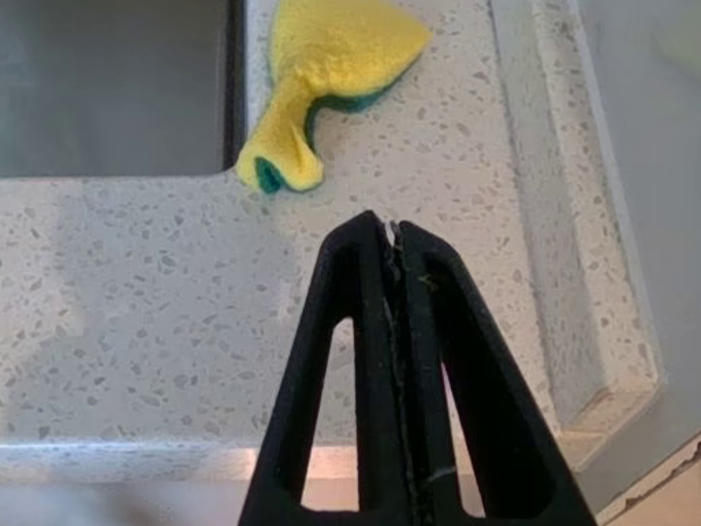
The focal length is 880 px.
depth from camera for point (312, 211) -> Around 313 millimeters
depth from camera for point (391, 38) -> Around 332 millimeters
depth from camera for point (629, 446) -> Around 276 millimeters
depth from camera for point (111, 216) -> Around 305 millimeters
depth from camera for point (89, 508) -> Around 327 millimeters
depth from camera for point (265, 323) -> Around 291 millimeters
